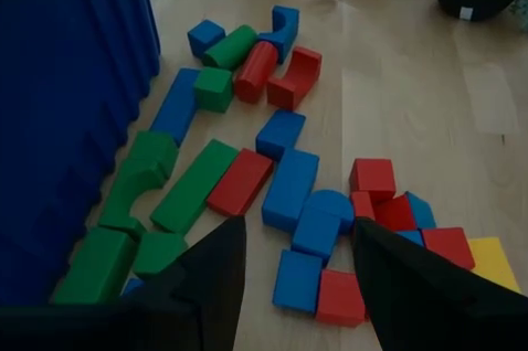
End effector frame, image vertical: up or down toward the yellow block @ (492, 267)? Down
Give the lateral move that would center the gripper on the red block @ (236, 190). [mm] No need to be exact. 38 mm left
Where's the yellow block @ (492, 267) relative to the claw, left or right? Right
How far ahead along the tool axis is the yellow block @ (492, 267) from the TCP, in mm? No need to be exact. Roughly 120 mm
How much more must the gripper move forward for its fingers to be level with the blue block @ (295, 294), in mm? No need to be exact. Roughly 103 mm
If we only count the gripper's forward direction, how far is the red block @ (236, 190) from the fingertips, in mm? No need to be exact. Roughly 174 mm
